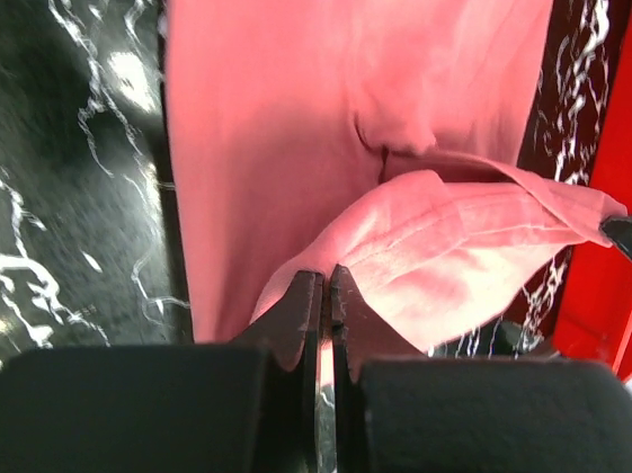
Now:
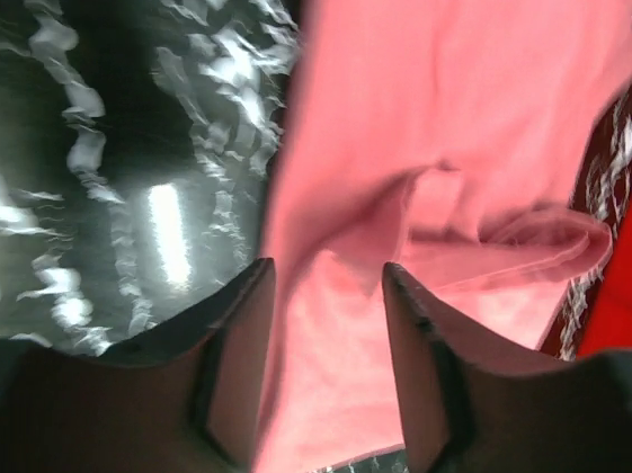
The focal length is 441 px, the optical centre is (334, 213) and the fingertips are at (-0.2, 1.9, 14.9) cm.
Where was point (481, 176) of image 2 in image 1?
[422, 59]
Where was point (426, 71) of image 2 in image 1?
out of view
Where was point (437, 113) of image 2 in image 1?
out of view
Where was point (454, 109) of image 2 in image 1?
out of view
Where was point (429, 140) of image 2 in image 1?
[345, 11]
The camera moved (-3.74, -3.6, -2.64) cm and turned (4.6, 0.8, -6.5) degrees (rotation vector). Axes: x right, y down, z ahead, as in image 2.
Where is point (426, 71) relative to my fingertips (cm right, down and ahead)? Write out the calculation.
Match in image 1: out of view, so can't triangulate
Depth ≈ 21.5 cm
Right of the camera = (x - centre x) · depth / focal length = (426 - 334) · 21.5 / 441 = 4.5 cm
Down from the camera = (y - centre y) · depth / focal length = (71 - 213) · 21.5 / 441 = -6.9 cm
Offset = (right, down, depth) - fingertips = (4.5, -6.9, 21.5) - (-0.2, 1.9, 14.9) = (4.7, -8.8, 6.6) cm
Would the fingertips close on that exact spot? no
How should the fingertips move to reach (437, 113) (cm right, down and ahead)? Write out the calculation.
Match in image 1: out of view, so can't triangulate
Depth ≈ 22.7 cm
Right of the camera = (x - centre x) · depth / focal length = (437 - 334) · 22.7 / 441 = 5.3 cm
Down from the camera = (y - centre y) · depth / focal length = (113 - 213) · 22.7 / 441 = -5.1 cm
Offset = (right, down, depth) - fingertips = (5.3, -5.1, 22.7) - (-0.2, 1.9, 14.9) = (5.5, -7.0, 7.8) cm
Would the fingertips close on that exact spot? no
